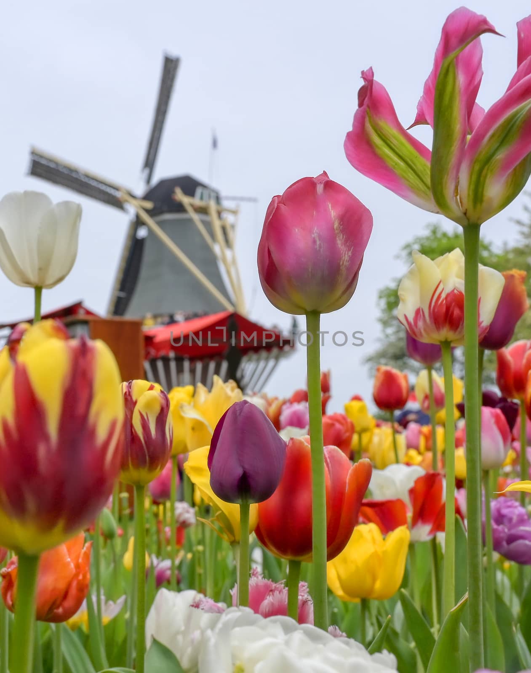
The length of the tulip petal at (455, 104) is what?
Roughly 93mm.
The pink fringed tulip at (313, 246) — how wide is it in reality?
My estimate is 47mm.
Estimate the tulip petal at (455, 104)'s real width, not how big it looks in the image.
That'd be about 22mm.
